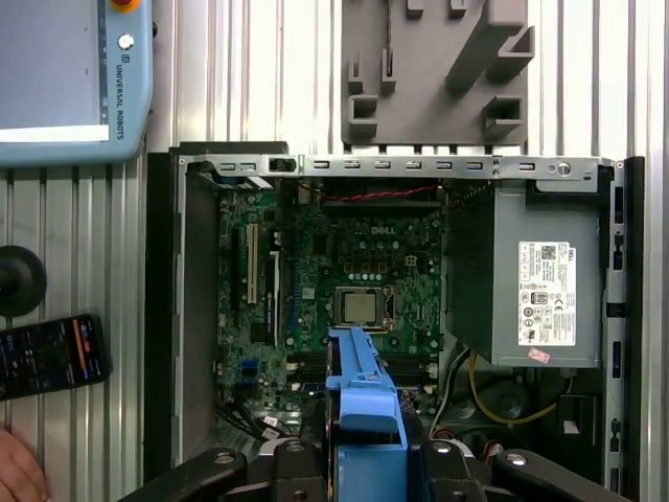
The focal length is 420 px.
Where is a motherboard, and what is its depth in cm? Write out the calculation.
Position in the image: (305, 267)
Edge pixels: (220, 297), (442, 301)
Span in pixels = sqrt((442 - 220)**2 + (301 - 297)**2) = 222 px
Real span ~ 24.2 cm
Distance = focal length * real span / span in pixels = 420 * 24.2 / 222 = 45.8 cm
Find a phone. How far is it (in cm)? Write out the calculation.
Position in the image: (49, 356)
Edge pixels: (44, 323), (56, 390)
Span in pixels = sqrt((56 - 44)**2 + (390 - 323)**2) = 68 px
Real span ~ 7.9 cm
Distance = focal length * real span / span in pixels = 420 * 7.9 / 68 = 48.8 cm
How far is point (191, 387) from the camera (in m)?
0.345
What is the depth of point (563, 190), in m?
0.294
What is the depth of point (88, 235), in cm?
47.6
